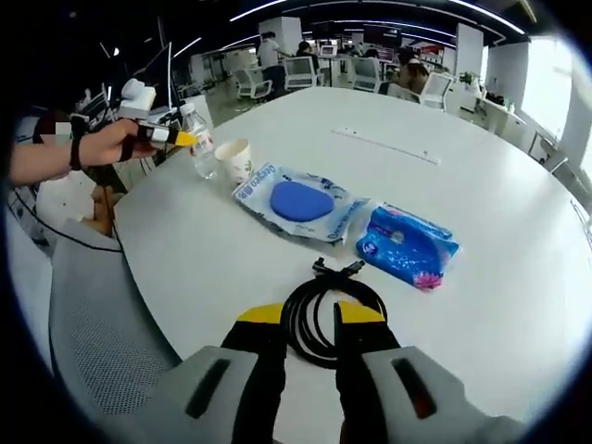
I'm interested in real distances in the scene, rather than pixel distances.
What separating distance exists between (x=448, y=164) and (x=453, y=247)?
0.949 feet

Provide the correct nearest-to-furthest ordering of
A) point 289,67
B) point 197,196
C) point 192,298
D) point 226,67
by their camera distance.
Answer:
point 192,298
point 197,196
point 289,67
point 226,67

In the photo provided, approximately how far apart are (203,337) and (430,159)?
1.771 ft

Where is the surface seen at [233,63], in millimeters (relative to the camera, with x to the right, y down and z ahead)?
(-1718, -4174, 3738)

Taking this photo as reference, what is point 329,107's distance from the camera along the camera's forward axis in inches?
24.72

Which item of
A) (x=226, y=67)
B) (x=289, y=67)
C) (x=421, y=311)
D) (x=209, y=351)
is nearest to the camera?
(x=209, y=351)

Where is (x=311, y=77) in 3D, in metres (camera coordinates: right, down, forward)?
(0.201, -2.063, 2.239)

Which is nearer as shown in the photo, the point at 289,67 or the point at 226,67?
the point at 289,67

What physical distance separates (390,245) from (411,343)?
0.128 metres

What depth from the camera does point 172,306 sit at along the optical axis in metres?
0.217

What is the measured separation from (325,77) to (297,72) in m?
0.778

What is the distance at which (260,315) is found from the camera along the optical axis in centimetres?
9.5

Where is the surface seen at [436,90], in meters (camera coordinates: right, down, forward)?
(1.560, -1.470, 1.381)

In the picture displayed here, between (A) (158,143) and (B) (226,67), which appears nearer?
(A) (158,143)

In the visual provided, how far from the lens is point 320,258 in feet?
0.756

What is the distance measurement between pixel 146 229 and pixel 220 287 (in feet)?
0.804

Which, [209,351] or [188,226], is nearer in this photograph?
[209,351]

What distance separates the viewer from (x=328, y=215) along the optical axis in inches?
11.09

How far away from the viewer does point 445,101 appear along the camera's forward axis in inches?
58.96

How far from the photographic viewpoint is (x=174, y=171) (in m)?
0.464

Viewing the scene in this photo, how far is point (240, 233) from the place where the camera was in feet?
0.949

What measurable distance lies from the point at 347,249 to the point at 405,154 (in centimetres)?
29.7

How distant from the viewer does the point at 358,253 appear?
242 millimetres
